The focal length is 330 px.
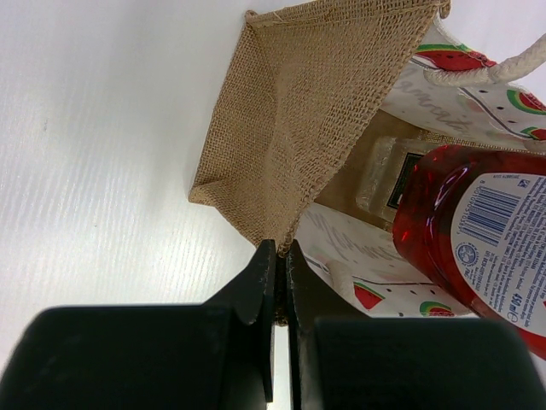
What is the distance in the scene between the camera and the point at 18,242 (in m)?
0.202

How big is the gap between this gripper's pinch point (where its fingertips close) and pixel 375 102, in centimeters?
7.3

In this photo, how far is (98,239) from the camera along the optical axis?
224 millimetres

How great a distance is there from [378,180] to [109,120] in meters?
0.210

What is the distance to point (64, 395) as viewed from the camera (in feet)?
0.095

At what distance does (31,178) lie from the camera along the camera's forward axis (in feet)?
0.641

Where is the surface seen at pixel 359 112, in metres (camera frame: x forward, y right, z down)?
(0.120, 0.030, -0.034)

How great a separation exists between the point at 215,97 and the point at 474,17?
0.296m

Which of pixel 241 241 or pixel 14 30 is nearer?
pixel 14 30

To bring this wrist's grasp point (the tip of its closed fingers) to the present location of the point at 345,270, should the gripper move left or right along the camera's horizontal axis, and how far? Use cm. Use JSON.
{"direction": "right", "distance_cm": 4.0}

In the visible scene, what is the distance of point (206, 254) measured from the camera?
270mm

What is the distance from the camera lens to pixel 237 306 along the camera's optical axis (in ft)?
0.257

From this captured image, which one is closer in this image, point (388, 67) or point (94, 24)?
point (388, 67)

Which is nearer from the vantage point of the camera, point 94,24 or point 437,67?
point 437,67

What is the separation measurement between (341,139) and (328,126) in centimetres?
1.2

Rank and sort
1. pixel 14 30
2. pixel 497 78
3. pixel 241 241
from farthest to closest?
pixel 241 241, pixel 14 30, pixel 497 78

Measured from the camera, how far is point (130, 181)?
22.3cm

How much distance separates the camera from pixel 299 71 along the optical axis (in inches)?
6.75

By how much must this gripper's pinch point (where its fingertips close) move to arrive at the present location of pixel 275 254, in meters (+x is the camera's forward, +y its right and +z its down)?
(-0.025, -0.002, -0.001)

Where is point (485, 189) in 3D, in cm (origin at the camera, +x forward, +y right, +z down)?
(17.7, 11.2, -0.9)

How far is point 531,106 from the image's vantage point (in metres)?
0.163

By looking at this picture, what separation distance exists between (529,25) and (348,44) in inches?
15.88

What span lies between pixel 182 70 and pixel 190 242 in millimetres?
125

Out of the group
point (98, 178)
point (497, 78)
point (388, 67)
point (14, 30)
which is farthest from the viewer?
point (98, 178)

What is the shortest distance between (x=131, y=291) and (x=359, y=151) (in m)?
0.221

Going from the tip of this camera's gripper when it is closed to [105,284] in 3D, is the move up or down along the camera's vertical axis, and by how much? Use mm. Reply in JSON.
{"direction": "down", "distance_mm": 37}

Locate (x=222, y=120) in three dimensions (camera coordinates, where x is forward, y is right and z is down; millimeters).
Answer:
(239, -40, -61)
